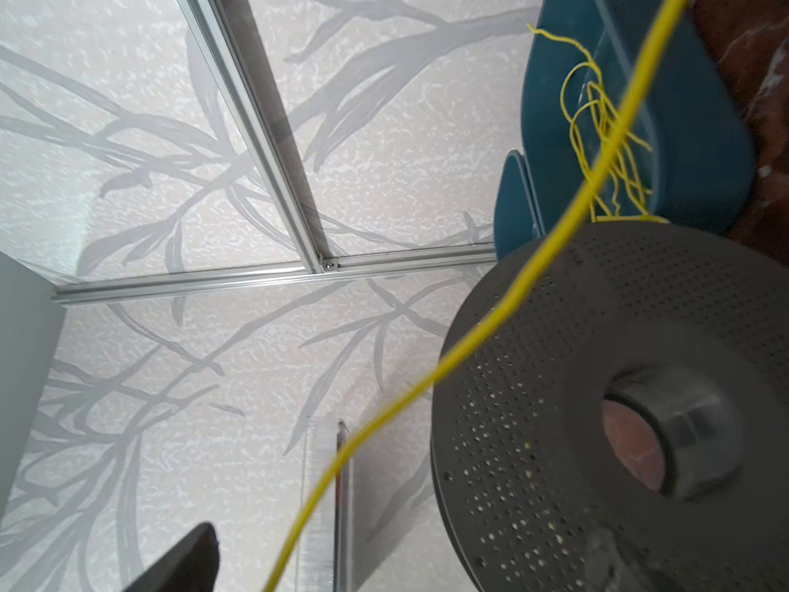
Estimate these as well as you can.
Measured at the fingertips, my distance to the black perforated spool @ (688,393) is 6 in.
